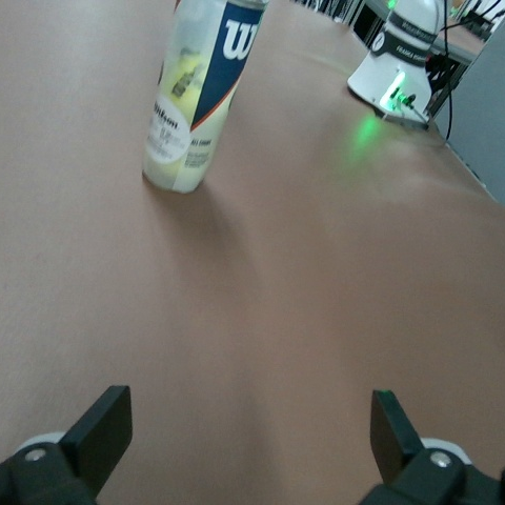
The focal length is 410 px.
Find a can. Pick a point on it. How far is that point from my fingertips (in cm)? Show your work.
Where the fingertips would meet: at (251, 411), depth ≈ 16.4 cm
Can: at (195, 95), depth ≈ 37.8 cm
Ahead = object depth - fingertip depth = 37.8 - 16.4 = 21.4 cm
Right of the fingertips ≈ -6.6 cm
Down from the fingertips ≈ -21.3 cm
Total distance = sqrt(ahead^2 + right^2 + down^2) = sqrt(21.4^2 + (-6.6)^2 + (-21.3)^2) = 30.9 cm
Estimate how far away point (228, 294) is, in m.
0.39
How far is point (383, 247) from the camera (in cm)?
55.2
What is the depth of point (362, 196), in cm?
62.6
